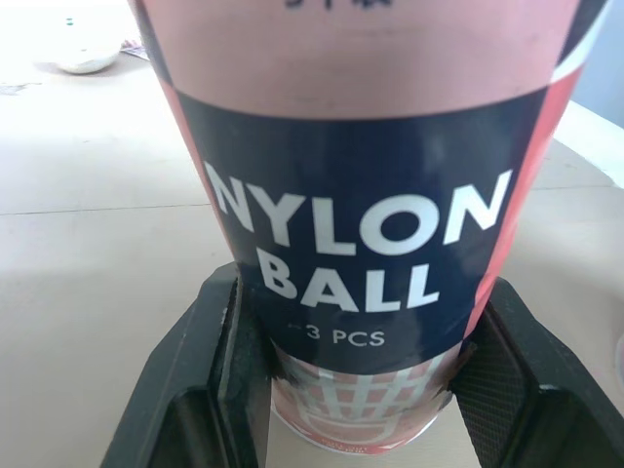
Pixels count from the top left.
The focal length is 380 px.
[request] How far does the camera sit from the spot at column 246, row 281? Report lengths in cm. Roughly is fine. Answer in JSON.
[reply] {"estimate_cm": 6}
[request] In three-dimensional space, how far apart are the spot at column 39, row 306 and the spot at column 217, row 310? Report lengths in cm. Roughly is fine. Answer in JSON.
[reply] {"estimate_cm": 9}
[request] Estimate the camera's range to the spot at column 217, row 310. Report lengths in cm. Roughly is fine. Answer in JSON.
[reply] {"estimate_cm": 7}
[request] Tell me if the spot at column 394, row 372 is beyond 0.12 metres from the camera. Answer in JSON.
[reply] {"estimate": false}
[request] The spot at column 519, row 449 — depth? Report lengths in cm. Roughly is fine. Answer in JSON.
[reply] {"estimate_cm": 6}
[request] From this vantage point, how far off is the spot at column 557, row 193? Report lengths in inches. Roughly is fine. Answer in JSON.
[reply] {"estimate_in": 8}
